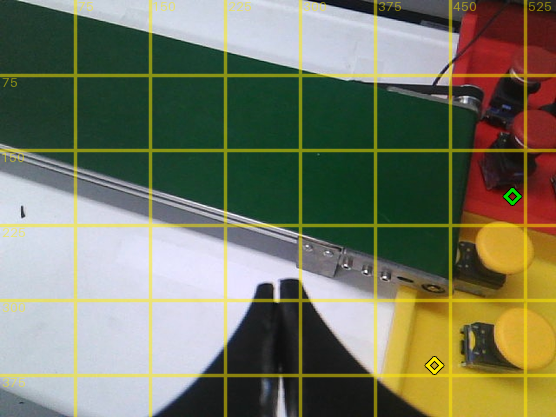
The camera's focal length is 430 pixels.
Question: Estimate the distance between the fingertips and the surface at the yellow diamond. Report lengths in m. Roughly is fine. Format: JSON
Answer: {"value_m": 0.27}

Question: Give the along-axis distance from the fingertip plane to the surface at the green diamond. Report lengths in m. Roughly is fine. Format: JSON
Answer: {"value_m": 0.27}

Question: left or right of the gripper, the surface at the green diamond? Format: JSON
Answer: {"value": "right"}

